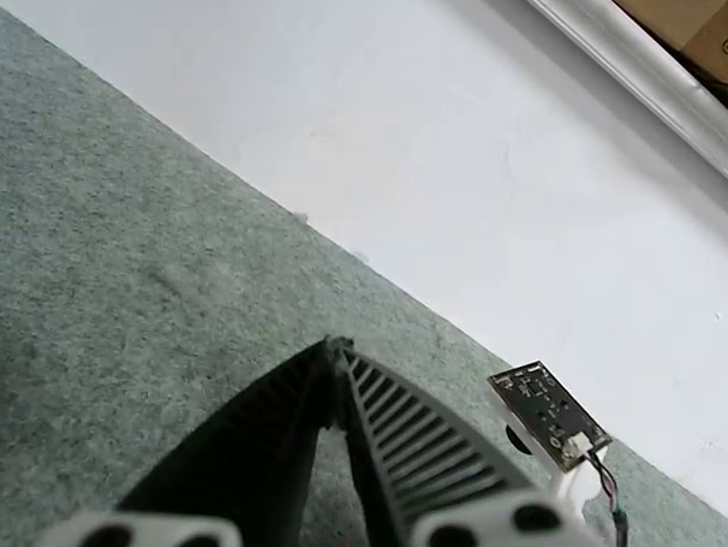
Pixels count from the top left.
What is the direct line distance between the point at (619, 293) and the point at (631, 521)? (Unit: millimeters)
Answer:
187 millimeters.
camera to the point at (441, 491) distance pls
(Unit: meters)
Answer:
0.084 meters.
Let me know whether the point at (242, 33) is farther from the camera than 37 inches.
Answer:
No.
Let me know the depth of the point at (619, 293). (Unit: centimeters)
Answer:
47.9 centimeters.
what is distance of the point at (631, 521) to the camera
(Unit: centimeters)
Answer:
43.9 centimeters.
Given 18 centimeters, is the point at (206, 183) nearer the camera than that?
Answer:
No.
